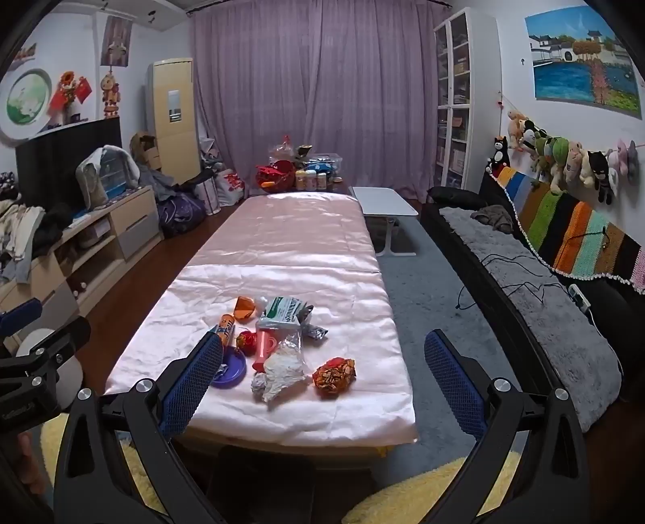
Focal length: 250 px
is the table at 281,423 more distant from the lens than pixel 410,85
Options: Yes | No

No

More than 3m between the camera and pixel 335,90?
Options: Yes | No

No

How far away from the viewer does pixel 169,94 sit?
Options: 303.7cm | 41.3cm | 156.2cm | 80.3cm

156.2cm

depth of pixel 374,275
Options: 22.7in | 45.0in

22.7in

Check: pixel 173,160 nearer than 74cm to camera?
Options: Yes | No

No

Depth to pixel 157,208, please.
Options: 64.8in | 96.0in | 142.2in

64.8in

